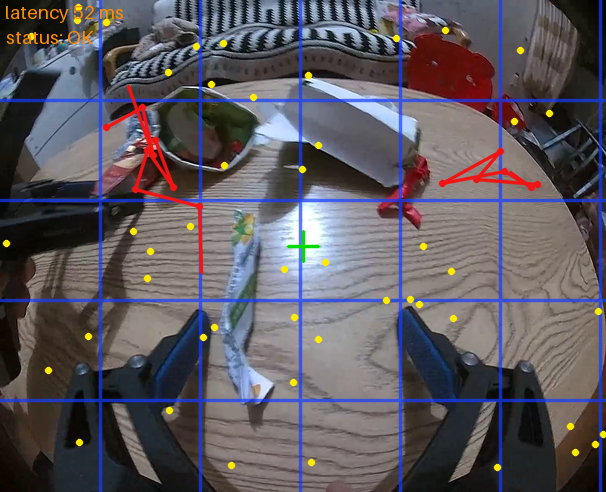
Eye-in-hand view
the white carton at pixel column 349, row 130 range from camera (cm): 14.7
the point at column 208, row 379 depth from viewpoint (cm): 9.8
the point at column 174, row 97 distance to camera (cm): 13.4
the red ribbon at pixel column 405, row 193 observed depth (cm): 14.8
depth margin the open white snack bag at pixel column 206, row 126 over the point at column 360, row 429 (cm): 7.3
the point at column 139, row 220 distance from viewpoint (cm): 15.2
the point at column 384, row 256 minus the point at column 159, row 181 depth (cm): -4.0
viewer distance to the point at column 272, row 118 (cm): 15.4
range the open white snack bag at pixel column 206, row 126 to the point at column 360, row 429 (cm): 22.6
